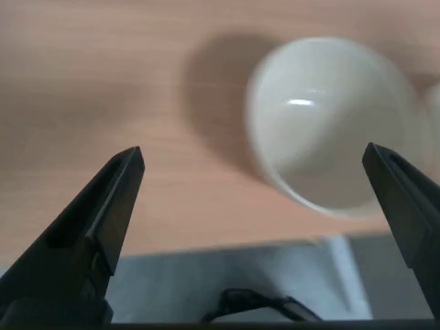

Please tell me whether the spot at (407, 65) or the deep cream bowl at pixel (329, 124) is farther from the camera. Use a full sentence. Seen from the camera, of the spot at (407, 65) and the deep cream bowl at pixel (329, 124) the further one is the spot at (407, 65).
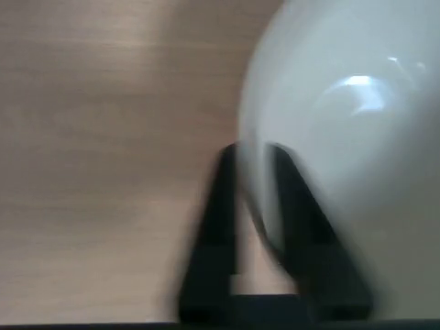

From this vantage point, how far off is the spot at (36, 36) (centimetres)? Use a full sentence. Relative to the camera, the spot at (36, 36) sits at a depth of 17.7 cm.
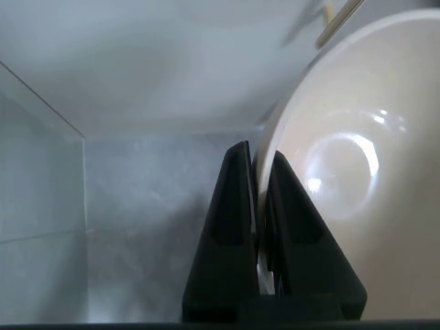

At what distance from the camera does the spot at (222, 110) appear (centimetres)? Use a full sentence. Along the camera's viewing axis, the spot at (222, 110) is 59.2 cm out.
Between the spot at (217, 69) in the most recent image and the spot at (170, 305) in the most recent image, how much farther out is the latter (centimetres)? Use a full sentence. Behind the spot at (217, 69) in the most recent image, at a greater camera distance, sits the spot at (170, 305) in the most recent image, by 35.0 cm.
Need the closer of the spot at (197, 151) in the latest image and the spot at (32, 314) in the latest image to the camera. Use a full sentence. Of the spot at (197, 151) in the latest image and the spot at (32, 314) in the latest image, nearest the camera position is the spot at (32, 314) in the latest image.
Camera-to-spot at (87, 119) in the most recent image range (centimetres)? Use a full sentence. Looking through the camera, the spot at (87, 119) in the most recent image is about 56.3 cm away.
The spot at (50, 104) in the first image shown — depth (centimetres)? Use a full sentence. Seen from the camera, the spot at (50, 104) in the first image shown lies at a depth of 26.9 cm.
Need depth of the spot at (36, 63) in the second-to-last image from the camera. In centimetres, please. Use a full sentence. The depth at the spot at (36, 63) in the second-to-last image is 17.6 cm.
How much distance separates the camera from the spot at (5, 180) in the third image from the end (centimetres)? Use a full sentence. The camera is separated from the spot at (5, 180) in the third image from the end by 25.1 cm.
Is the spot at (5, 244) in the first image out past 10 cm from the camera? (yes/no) yes
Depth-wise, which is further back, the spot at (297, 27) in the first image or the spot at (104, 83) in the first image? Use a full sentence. Of the spot at (297, 27) in the first image and the spot at (104, 83) in the first image, the more distant from the viewpoint is the spot at (297, 27) in the first image.
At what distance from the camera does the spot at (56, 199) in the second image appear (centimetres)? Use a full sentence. The spot at (56, 199) in the second image lies at roughly 17.2 cm from the camera.
